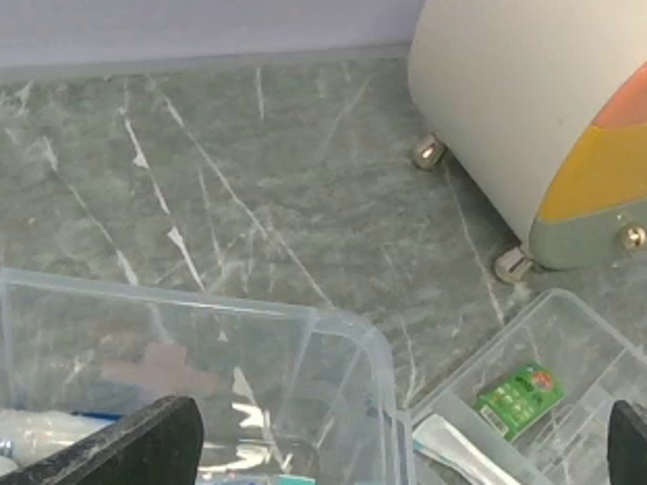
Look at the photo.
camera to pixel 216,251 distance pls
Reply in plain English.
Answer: I'd say 22.4 inches.
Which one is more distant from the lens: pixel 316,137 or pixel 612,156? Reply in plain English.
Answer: It would be pixel 316,137.
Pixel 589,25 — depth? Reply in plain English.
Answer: Maybe 18.5 inches.
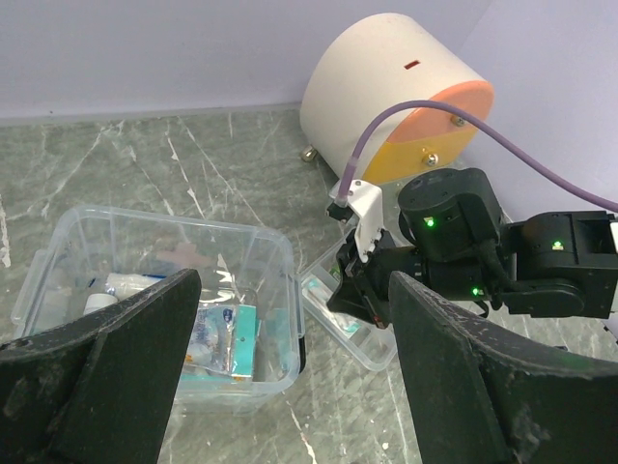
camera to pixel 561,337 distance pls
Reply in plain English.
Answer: I'd say 24.7 inches.
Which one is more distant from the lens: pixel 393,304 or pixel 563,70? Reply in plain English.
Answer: It would be pixel 563,70.
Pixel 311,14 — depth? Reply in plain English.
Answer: Maybe 24.2 inches.
